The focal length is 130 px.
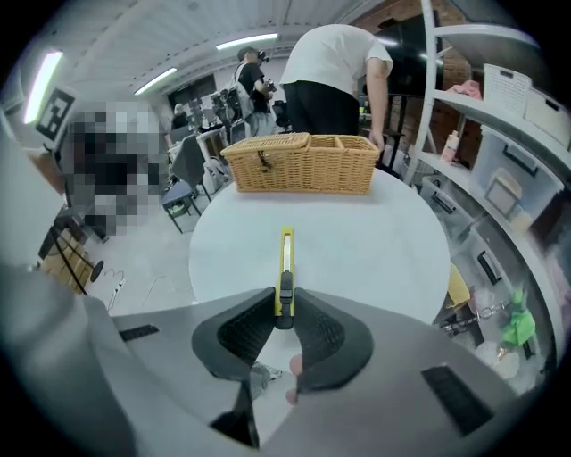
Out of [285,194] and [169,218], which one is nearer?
[285,194]

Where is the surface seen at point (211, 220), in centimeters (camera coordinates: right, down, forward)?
(-15.3, -1.4, 25.3)

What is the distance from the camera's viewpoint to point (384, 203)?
22.8cm

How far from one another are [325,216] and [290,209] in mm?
66

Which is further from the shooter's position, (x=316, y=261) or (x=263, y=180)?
(x=263, y=180)

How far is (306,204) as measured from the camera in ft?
0.833

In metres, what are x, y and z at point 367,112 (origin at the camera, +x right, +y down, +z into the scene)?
(1.122, -1.615, 1.385)

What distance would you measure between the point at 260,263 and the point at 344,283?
10.9 centimetres

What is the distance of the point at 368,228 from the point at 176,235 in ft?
5.879

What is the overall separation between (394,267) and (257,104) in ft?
5.144

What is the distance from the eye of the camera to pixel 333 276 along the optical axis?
6.06 inches

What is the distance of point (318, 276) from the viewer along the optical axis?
0.515ft

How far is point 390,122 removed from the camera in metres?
1.150

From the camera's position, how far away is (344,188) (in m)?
0.259

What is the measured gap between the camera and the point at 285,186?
28.4 cm

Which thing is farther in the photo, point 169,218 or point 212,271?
point 169,218

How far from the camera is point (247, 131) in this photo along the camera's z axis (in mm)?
1167

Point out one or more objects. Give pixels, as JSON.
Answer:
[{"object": "slim yellow utility knife", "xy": [285, 269]}]
